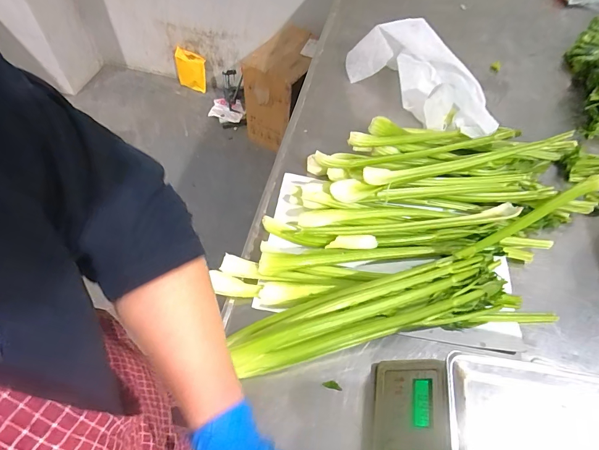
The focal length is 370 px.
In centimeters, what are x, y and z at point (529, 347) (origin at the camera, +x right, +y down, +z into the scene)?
(36.4, 19.3, 58.4)

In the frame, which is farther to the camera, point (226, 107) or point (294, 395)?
point (226, 107)

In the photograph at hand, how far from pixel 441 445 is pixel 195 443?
31.0cm

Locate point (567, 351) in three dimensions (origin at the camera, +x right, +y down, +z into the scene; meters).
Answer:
(0.423, 0.199, 0.583)

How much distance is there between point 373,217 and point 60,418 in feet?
1.918

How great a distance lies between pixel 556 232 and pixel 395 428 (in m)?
0.523

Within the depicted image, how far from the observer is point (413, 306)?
0.556 m

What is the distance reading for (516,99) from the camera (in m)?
1.065

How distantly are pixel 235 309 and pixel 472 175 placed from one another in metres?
0.517

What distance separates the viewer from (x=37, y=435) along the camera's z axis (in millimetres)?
138

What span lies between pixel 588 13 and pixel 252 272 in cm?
152.4

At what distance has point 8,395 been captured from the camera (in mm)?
133

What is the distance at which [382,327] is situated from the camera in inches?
21.16

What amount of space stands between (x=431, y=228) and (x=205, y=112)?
1.723 metres

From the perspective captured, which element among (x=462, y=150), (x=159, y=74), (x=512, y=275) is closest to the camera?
(x=512, y=275)

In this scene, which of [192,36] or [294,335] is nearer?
[294,335]

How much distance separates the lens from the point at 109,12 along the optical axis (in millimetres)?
1955

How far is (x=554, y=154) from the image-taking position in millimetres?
829

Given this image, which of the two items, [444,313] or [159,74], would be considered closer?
[444,313]

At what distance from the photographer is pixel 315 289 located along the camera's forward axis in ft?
1.904

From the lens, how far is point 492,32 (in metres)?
1.091

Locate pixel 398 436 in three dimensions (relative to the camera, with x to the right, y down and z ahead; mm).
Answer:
(126, 270, 471)

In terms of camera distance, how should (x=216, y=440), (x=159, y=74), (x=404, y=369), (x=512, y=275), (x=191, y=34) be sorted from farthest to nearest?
(x=159, y=74) → (x=191, y=34) → (x=512, y=275) → (x=404, y=369) → (x=216, y=440)
